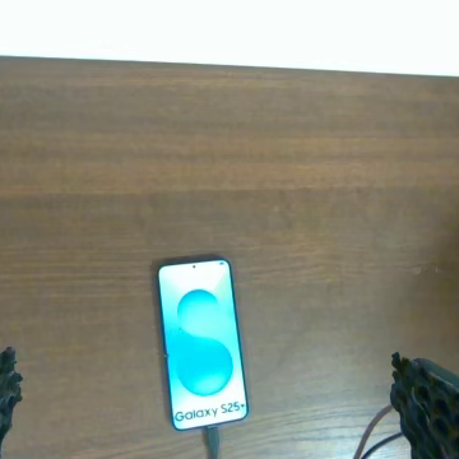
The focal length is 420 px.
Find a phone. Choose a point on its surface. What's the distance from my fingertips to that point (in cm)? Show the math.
Where the fingertips would meet: pixel (209, 376), depth ≈ 9.5 cm
Phone: pixel (196, 297), depth ≈ 41.3 cm
Forward = object depth - fingertip depth = 41.3 - 9.5 = 31.8 cm
Right of the fingertips ≈ -1.6 cm
Down from the fingertips ≈ 3.3 cm
Distance = √(forward² + right² + down²) = √(31.8² + (-1.6)² + 3.3²) = 32.0 cm
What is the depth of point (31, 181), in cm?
41.0
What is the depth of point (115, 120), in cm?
43.8
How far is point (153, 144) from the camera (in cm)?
44.2
